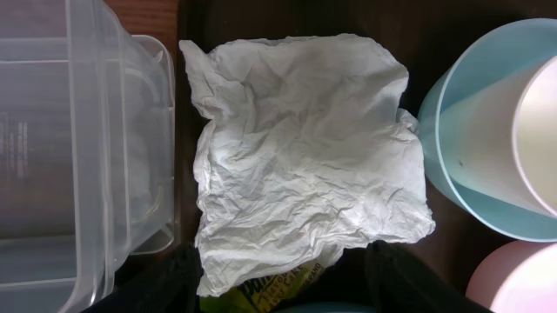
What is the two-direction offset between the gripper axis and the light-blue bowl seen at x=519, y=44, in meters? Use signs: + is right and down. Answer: [0.14, -0.06]
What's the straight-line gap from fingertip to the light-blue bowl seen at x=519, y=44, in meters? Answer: 0.18
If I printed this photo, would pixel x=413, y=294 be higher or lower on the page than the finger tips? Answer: lower
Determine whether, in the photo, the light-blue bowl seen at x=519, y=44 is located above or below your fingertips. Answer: above
